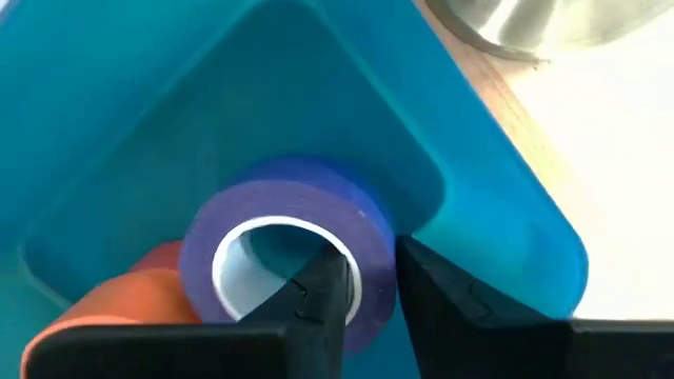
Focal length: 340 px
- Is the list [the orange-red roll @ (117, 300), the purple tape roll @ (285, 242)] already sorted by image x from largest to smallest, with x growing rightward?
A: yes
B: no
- B: no
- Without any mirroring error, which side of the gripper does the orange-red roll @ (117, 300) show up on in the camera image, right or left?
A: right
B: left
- B: left
